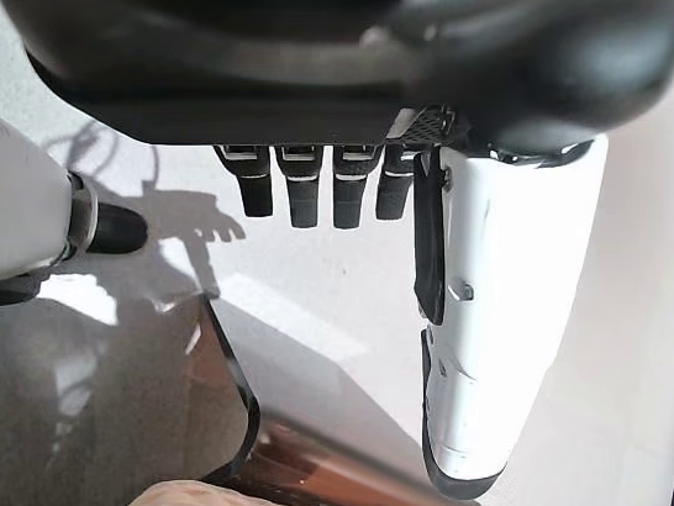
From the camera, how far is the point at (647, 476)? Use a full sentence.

The point at (647, 476) has a depth from the camera of 1194 mm.

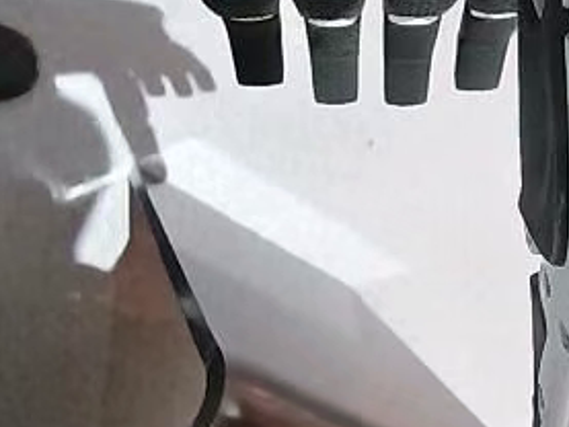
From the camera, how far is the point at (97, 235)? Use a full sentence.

The point at (97, 235) has a depth from the camera of 585 mm.

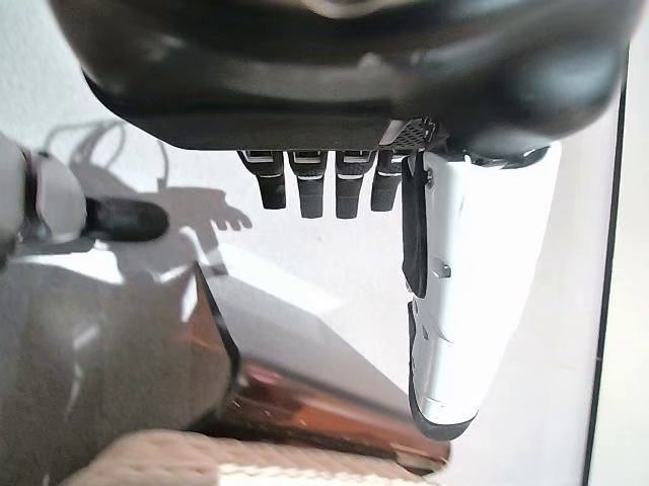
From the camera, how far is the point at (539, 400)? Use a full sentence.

The point at (539, 400) has a depth from the camera of 1147 mm.

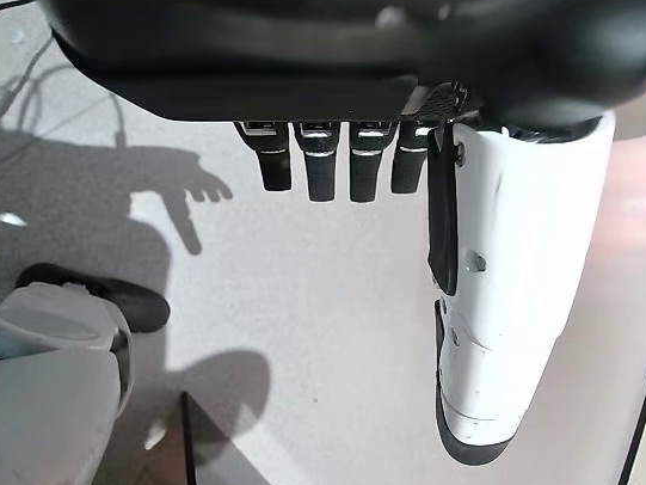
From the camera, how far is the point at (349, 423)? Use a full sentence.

The point at (349, 423) has a depth from the camera of 784 mm.

